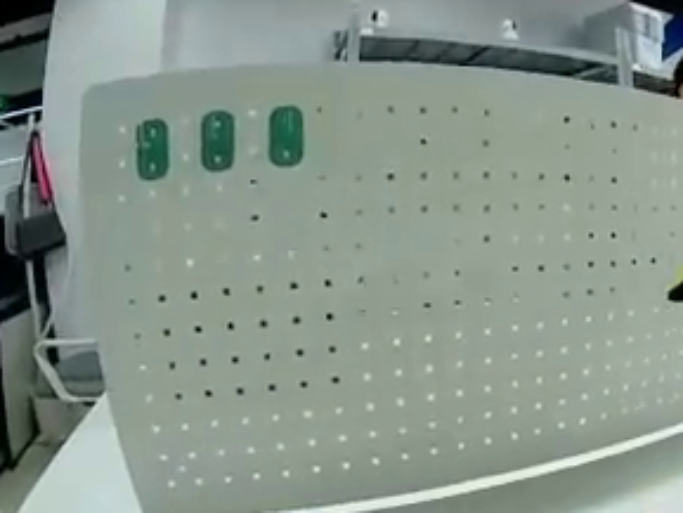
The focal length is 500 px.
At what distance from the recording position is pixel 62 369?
1.845m

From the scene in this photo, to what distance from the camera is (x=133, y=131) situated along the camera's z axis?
1.146 feet

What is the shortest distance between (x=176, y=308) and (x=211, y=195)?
0.088 m

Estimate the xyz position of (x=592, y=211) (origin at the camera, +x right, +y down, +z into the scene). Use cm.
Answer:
(21.6, -4.3, 39.7)

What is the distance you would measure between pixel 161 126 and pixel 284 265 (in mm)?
143

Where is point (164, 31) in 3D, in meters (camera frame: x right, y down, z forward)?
(-1.004, -1.179, 2.366)

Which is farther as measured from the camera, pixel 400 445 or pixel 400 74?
pixel 400 445

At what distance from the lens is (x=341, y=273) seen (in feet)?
1.243

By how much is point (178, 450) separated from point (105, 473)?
19.2cm

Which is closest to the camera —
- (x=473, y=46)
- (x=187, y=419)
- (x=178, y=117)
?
(x=178, y=117)

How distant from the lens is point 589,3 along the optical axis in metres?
2.866

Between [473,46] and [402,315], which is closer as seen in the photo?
[402,315]

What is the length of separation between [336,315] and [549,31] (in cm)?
318.9

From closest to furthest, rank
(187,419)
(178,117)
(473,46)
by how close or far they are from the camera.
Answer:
(178,117)
(187,419)
(473,46)

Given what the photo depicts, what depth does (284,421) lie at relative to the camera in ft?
1.264

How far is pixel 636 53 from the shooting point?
235.7 centimetres

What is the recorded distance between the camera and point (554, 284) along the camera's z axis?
400mm

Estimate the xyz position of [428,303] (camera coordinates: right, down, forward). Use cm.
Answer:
(6.9, 3.7, 38.9)

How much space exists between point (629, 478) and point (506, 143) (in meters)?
0.331

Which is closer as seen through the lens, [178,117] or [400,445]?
[178,117]

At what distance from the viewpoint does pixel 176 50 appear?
2.610m

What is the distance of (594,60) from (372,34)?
48.13 inches

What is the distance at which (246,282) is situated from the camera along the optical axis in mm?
372
